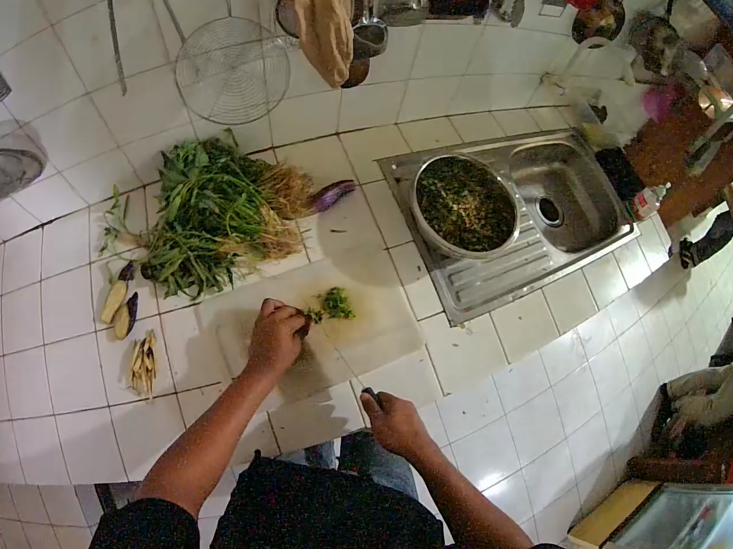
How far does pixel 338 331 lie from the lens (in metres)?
0.614

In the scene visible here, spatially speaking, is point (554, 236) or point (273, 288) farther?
point (554, 236)

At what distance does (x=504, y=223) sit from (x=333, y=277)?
39.0 centimetres

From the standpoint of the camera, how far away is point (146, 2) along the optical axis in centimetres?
32.6

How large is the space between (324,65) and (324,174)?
299mm

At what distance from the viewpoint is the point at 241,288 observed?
63.0 cm

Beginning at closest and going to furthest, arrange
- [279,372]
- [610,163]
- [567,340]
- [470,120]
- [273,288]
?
[279,372], [273,288], [470,120], [610,163], [567,340]

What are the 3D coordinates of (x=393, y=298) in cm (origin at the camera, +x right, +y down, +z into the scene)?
(5.1, 4.6, 66.8)

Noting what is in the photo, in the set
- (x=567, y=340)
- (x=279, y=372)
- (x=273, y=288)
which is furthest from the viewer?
(x=567, y=340)

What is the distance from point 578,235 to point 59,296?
1.315 meters

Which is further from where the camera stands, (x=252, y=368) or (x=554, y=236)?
(x=554, y=236)

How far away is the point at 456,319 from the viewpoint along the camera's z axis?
663 mm

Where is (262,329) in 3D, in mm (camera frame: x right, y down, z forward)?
(-164, 89, 550)

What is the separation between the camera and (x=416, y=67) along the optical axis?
65.7 cm

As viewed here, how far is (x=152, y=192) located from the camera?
664 millimetres

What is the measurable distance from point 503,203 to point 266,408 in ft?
2.049

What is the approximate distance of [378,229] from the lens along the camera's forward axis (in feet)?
2.328

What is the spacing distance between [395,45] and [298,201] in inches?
14.84

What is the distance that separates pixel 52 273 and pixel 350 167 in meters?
0.724

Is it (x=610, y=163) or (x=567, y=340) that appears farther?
(x=567, y=340)

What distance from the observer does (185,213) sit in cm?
60.1

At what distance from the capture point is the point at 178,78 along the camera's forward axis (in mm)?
439

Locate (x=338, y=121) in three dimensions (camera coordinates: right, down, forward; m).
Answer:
(-0.056, -0.341, 0.744)
